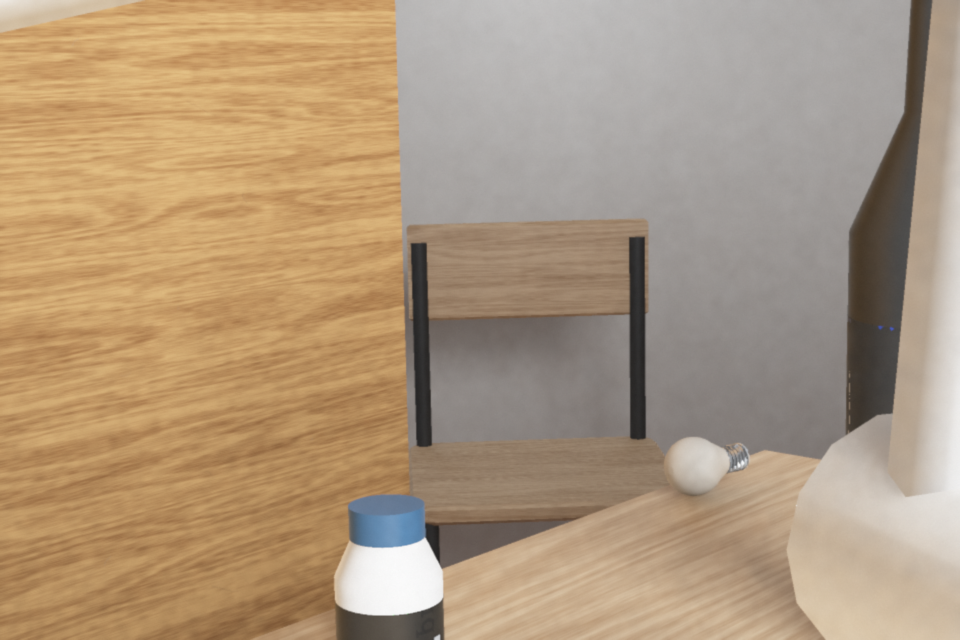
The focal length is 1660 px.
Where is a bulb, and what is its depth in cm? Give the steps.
Location: (702, 464)
Edge pixels: (707, 440), (707, 492)
Span in pixels = 492 - 440 = 52 px
Real span: about 3.0 cm
Distance from the camera = focal length * real span / span in pixels = 1660 * 3.0 / 52 = 95.8 cm
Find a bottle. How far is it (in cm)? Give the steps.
Location: (388, 574)
Edge pixels: (337, 569), (439, 566)
Span in pixels = sqrt((439 - 337)^2 + (569 - 566)^2) = 102 px
Real span: about 4.0 cm
Distance from the camera = focal length * real span / span in pixels = 1660 * 4.0 / 102 = 65.1 cm
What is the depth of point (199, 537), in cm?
118.1
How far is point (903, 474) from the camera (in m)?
0.47
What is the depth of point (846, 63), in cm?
345.8
